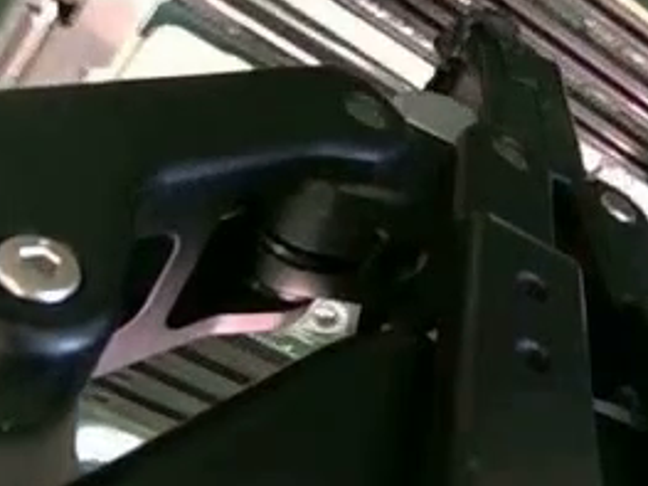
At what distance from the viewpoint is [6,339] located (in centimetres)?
7.2

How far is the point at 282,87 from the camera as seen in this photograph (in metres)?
0.112

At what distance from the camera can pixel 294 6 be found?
17.4 centimetres

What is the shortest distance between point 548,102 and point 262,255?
0.169 ft

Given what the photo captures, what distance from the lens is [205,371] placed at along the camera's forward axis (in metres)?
0.239

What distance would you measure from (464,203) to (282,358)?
13.7cm

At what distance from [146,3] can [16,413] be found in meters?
0.108

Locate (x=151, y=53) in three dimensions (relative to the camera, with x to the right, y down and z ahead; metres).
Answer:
(-0.030, -0.034, 0.176)

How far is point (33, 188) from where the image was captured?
84 mm

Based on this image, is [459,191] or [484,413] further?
[459,191]

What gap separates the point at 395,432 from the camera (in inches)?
3.20

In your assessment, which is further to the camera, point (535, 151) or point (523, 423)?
point (535, 151)

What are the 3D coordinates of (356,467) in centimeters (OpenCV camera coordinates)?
(0.3, 1.7, 7.7)

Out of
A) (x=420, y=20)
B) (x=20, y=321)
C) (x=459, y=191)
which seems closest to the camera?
(x=20, y=321)

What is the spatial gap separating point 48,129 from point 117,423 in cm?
17.4

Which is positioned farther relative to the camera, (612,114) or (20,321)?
(612,114)

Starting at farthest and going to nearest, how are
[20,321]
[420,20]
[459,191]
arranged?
[420,20], [459,191], [20,321]

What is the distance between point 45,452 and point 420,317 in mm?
38

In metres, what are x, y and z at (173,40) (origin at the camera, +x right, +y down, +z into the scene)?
(-0.026, -0.036, 0.174)

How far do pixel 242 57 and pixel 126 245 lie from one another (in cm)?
9.9

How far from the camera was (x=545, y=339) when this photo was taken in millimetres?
87

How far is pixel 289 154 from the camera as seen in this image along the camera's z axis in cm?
10.4

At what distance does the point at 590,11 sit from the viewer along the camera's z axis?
0.553 ft
